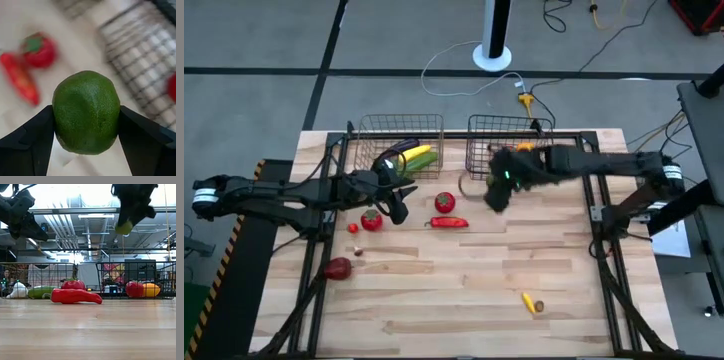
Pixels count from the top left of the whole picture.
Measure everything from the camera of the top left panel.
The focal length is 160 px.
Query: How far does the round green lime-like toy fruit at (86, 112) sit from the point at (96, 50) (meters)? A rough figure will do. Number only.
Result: 0.27
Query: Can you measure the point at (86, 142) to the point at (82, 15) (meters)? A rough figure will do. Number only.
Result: 0.33
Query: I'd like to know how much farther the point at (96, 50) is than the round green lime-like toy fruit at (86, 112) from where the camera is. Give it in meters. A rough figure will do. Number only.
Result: 0.26
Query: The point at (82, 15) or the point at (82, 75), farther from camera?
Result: point at (82, 15)
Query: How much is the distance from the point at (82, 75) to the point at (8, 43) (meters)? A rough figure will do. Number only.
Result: 0.31
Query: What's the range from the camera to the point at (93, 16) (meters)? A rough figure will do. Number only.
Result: 0.35
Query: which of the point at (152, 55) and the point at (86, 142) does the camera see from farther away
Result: point at (152, 55)
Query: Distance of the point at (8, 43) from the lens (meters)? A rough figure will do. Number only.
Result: 0.33
